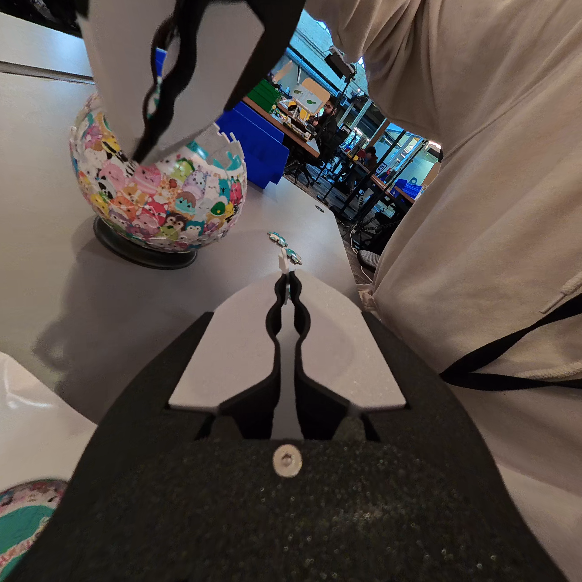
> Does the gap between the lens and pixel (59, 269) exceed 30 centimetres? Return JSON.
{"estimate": false}
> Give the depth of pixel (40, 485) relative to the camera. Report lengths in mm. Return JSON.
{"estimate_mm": 105}
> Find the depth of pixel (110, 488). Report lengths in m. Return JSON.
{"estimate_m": 0.048}
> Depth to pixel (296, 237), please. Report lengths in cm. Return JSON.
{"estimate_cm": 47.9}
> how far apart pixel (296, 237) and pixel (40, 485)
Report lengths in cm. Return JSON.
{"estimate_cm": 43.5}
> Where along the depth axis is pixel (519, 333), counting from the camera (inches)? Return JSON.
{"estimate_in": 9.0}
